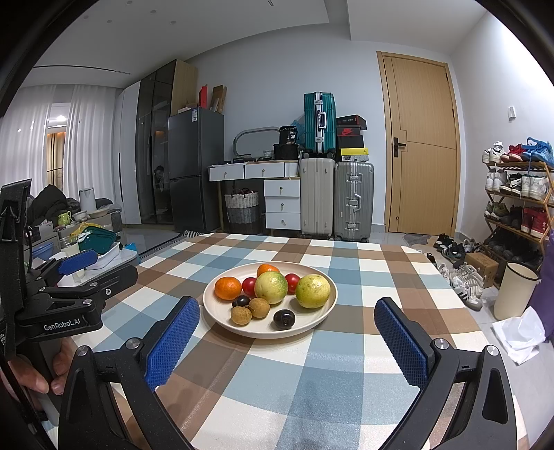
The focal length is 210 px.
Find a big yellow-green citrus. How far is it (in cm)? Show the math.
Position in the image: (271, 287)
Edges: (256, 278), (286, 294)
Span in the image = √((286 - 256)² + (294 - 278)²) = 34 px
Actual span ≈ 4.8 cm
Distance = focal length × actual span / span in the image = 210 × 4.8 / 34 = 29.6 cm
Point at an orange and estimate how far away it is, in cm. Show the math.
Position in the image: (228, 288)
Edges: (226, 300), (229, 276)
Span in the image = √((229 - 226)² + (300 - 276)²) = 24 px
Actual span ≈ 3.6 cm
Distance = focal length × actual span / span in the image = 210 × 3.6 / 24 = 31.5 cm
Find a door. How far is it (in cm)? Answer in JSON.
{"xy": [421, 145], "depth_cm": 183.6}
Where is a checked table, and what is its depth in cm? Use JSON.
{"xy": [346, 363], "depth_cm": 19.7}
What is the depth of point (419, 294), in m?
0.312
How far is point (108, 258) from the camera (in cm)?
63.0
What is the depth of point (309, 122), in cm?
171.9
